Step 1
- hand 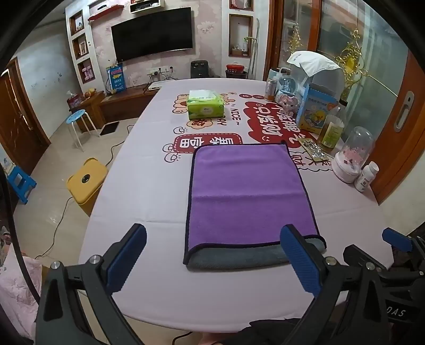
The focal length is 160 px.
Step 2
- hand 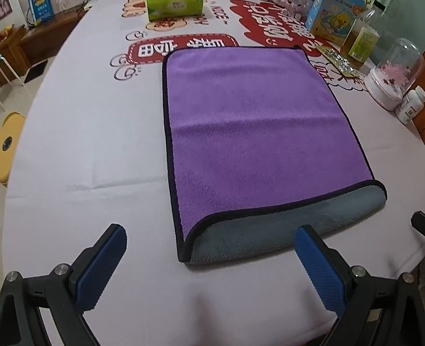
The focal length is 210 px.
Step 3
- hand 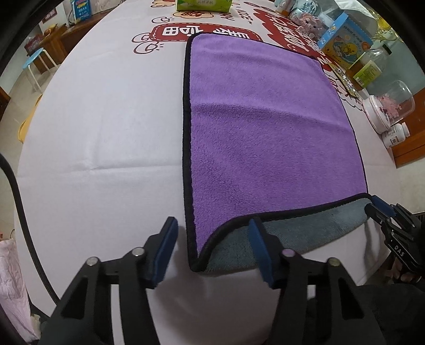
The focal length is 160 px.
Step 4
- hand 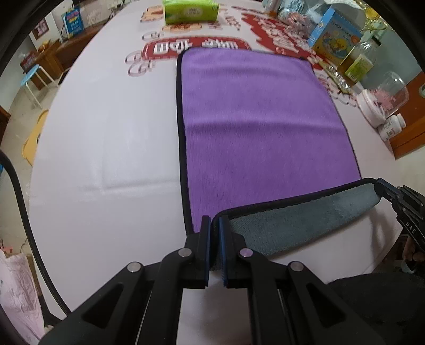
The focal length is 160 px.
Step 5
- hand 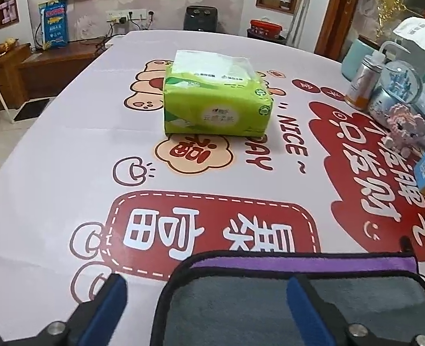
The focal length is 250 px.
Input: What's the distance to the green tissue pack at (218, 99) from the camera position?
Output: 11.6 inches
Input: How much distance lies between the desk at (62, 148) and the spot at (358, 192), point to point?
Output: 15.7 inches
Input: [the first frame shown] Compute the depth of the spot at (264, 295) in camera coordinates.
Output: 9.3 inches
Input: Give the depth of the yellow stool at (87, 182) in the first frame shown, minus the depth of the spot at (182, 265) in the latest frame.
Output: 23.2 inches
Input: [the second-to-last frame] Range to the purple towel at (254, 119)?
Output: 7.6 inches
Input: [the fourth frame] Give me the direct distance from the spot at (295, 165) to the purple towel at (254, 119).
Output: 3.0 inches
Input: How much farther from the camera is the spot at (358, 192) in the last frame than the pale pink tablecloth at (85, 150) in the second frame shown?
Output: 2.7 inches
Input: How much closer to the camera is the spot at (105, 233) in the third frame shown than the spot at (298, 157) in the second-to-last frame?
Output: 2.6 inches
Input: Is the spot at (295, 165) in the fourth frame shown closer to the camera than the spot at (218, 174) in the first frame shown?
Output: Yes
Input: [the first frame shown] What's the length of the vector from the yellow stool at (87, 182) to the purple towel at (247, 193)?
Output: 37.0 inches
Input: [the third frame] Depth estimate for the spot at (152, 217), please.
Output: 5.2 inches
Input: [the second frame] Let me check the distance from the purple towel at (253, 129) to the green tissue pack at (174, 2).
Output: 14.6 inches
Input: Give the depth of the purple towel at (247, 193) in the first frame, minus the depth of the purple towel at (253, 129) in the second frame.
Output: 4.6 inches
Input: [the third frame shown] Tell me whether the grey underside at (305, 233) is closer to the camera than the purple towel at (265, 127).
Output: Yes
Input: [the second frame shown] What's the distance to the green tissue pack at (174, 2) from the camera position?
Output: 13.6 inches
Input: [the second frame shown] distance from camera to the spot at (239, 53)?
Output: 12.9 inches
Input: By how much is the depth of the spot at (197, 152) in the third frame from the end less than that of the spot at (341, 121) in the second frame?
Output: 5.5 inches
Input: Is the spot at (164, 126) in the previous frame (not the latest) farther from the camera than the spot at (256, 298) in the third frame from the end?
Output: Yes
